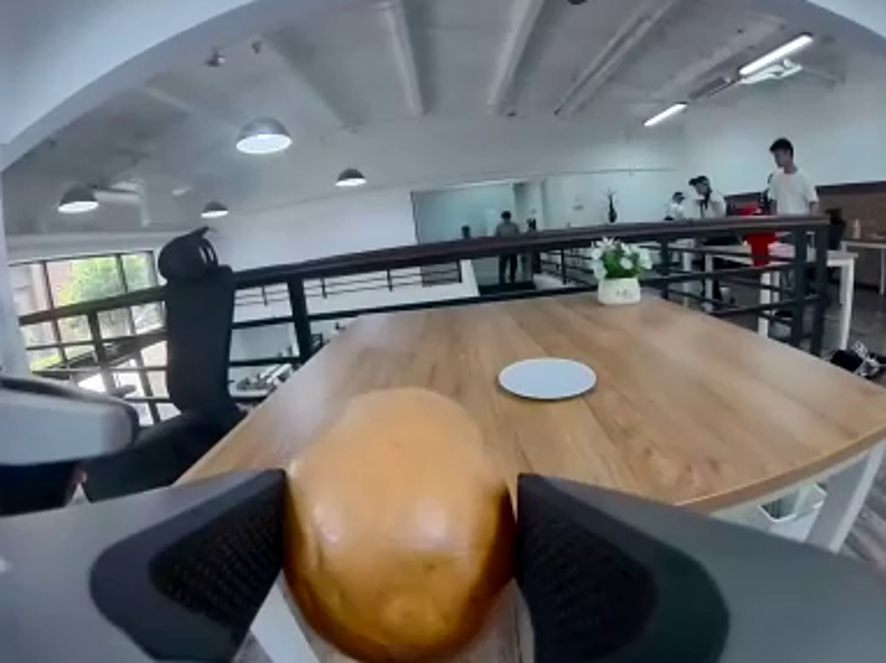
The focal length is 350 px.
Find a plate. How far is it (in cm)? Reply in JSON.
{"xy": [546, 379], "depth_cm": 54.0}
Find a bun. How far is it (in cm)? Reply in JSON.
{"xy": [402, 522], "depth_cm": 7.3}
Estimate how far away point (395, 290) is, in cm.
691.1
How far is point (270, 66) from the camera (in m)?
3.812
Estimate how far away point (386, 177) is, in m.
6.433
